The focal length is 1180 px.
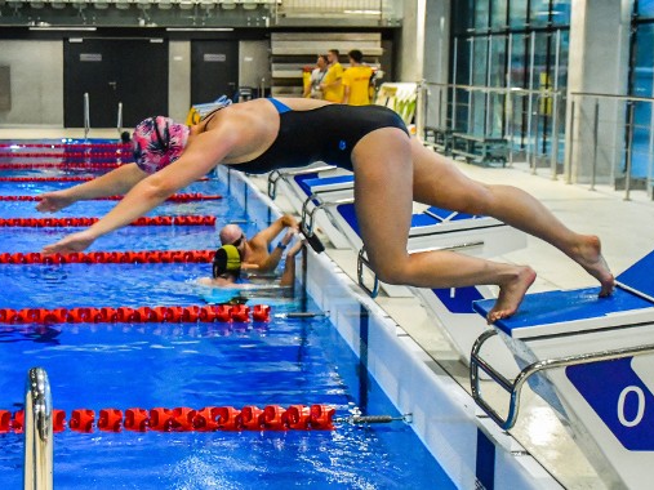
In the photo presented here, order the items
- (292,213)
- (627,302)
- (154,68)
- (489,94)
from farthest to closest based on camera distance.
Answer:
1. (154,68)
2. (489,94)
3. (292,213)
4. (627,302)

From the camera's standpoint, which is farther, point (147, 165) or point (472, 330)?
point (472, 330)

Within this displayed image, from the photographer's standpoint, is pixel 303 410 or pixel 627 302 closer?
pixel 627 302

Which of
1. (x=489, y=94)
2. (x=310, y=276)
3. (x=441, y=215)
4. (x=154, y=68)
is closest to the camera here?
(x=441, y=215)

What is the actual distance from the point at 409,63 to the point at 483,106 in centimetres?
428

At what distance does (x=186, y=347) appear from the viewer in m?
6.73

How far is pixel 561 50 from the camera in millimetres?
17182

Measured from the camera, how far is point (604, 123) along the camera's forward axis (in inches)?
559

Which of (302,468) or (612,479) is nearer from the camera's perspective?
(612,479)

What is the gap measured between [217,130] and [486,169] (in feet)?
42.6

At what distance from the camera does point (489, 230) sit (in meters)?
5.33

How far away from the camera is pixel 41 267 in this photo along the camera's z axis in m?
9.27

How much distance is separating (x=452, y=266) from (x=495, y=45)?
17.1m

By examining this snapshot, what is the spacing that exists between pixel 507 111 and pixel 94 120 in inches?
491

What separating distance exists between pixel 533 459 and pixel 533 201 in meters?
0.95

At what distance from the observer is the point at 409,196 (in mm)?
3853

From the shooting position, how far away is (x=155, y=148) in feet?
13.0

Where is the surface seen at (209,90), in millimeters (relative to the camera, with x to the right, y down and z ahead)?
(-2736, -3593, 27489)

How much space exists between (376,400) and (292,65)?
67.1ft

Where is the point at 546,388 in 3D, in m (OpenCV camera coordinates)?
(0.66, 0.43, 3.56)

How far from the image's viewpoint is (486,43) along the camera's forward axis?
68.8 feet

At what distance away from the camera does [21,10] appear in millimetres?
26214

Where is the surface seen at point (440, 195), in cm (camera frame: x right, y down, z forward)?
(39, -17, 405)
